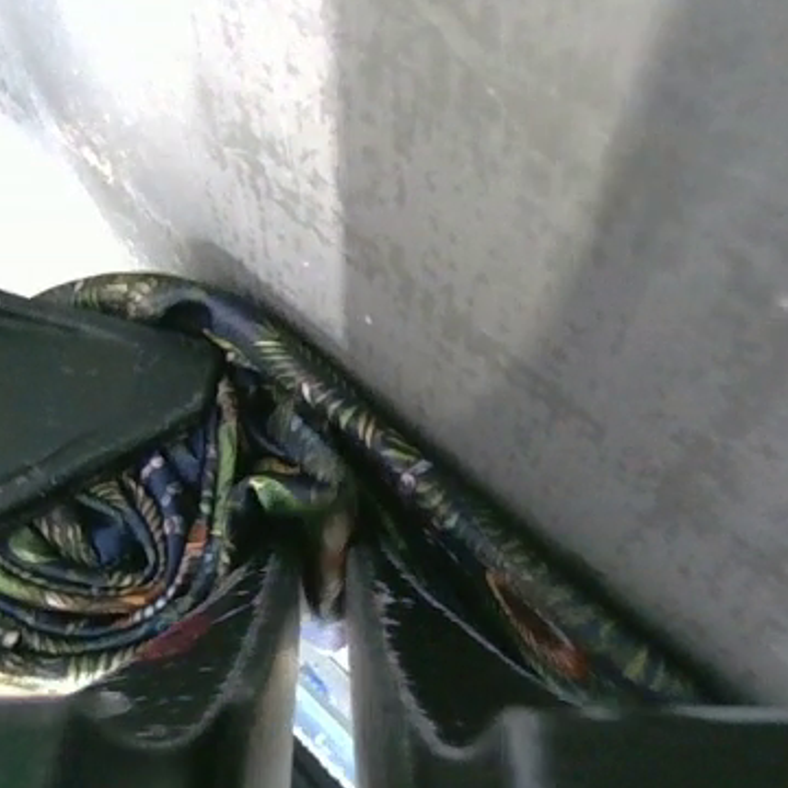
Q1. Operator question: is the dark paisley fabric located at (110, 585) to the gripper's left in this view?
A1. yep

